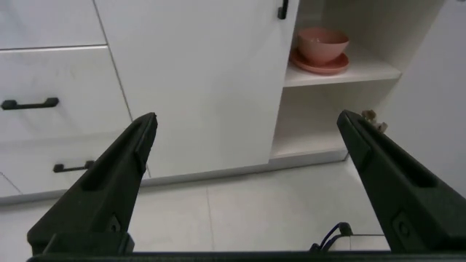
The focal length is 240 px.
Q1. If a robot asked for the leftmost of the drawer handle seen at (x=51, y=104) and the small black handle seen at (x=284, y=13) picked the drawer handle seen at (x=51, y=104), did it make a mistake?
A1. no

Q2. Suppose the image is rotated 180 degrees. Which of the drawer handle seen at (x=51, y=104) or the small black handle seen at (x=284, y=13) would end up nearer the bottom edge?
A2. the small black handle

